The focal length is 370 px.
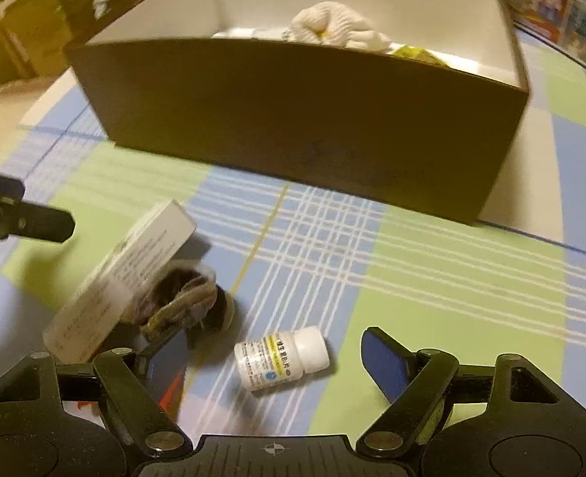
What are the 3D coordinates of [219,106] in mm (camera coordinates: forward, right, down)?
(245, -50, -93)

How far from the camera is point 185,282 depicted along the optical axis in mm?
198

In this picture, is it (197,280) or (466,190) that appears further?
(466,190)

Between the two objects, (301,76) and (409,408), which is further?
(301,76)

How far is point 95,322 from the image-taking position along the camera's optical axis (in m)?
0.190

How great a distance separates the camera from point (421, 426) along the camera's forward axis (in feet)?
0.204

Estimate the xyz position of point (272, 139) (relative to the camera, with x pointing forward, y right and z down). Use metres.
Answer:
(0.256, -0.014, -0.069)

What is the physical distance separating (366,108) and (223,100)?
98 mm

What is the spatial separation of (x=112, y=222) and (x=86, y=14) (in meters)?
1.074

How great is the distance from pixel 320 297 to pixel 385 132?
10.9cm

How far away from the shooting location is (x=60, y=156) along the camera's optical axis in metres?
0.345

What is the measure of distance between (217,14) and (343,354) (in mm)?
452

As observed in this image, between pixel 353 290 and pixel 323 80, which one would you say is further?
pixel 353 290

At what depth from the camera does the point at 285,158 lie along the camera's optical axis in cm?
27.0

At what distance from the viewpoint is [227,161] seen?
29.8 cm

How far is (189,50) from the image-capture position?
0.209m

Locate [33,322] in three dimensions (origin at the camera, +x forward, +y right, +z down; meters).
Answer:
(0.234, -0.202, 0.065)

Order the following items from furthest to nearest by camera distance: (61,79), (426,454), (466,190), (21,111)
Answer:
1. (21,111)
2. (61,79)
3. (466,190)
4. (426,454)

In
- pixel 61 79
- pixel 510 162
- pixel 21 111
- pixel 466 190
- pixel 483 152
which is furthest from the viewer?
pixel 21 111

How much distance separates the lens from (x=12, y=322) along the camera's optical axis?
234 millimetres

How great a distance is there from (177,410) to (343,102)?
20.6 cm

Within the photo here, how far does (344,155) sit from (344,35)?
179 millimetres

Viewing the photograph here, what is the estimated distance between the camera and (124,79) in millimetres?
251
